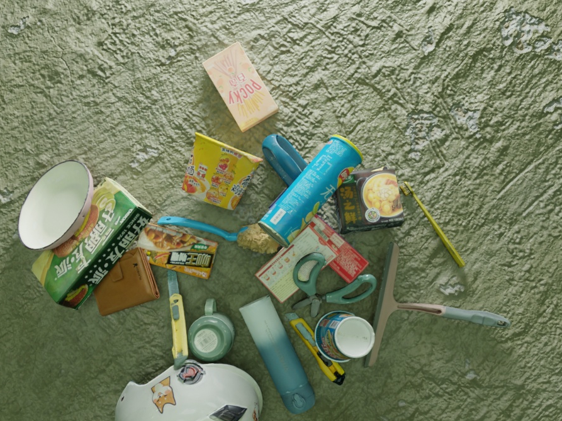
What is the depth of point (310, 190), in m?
0.989
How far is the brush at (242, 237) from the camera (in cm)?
110.5
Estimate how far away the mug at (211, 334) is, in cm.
107.5
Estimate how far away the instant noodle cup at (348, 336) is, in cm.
104.0
